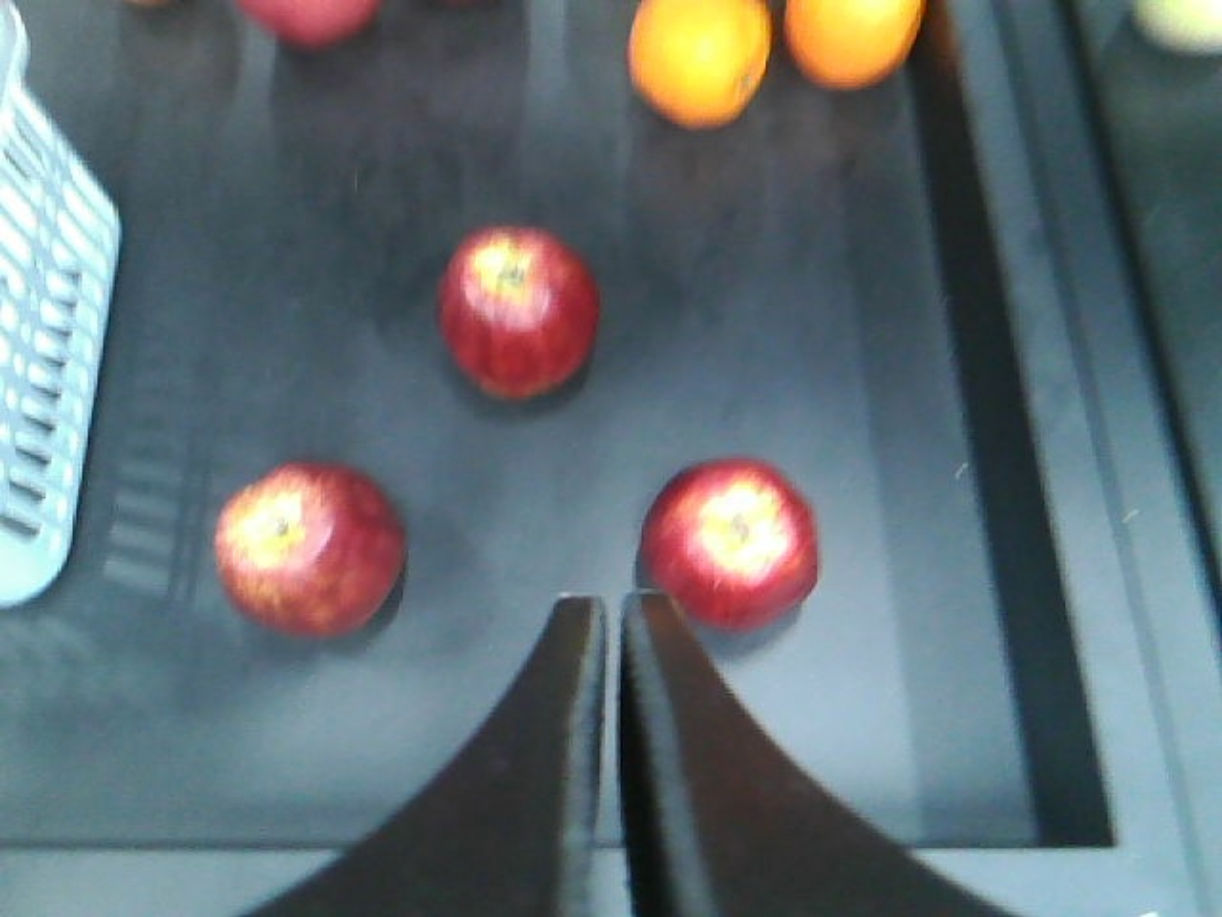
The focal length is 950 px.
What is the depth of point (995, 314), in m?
0.43
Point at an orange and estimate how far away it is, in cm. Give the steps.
Pixel: (697, 52)
Edge pixels: (629, 63), (766, 63)
Size in pixels = 766 - 629 = 137 px
Actual size ≈ 7.3 cm
Depth = focal length × actual size / size in pixels = 950 × 7.3 / 137 = 50.6 cm
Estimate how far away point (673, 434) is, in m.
0.46
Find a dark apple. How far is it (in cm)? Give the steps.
Pixel: (312, 539)
Edge pixels: (214, 549), (405, 549)
Size in pixels = 405 - 214 = 191 px
Actual size ≈ 7.6 cm
Depth = focal length × actual size / size in pixels = 950 × 7.6 / 191 = 37.8 cm
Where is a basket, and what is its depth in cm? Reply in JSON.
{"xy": [58, 218], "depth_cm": 44.1}
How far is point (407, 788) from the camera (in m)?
0.41
